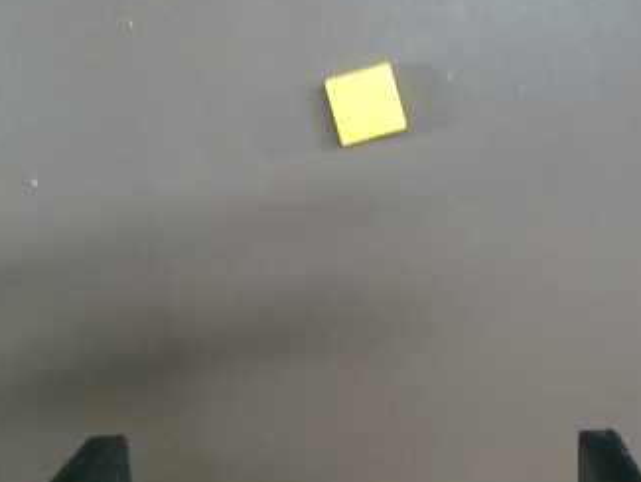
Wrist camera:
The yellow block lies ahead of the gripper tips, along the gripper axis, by forty-three centimetres.
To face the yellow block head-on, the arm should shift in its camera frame up.
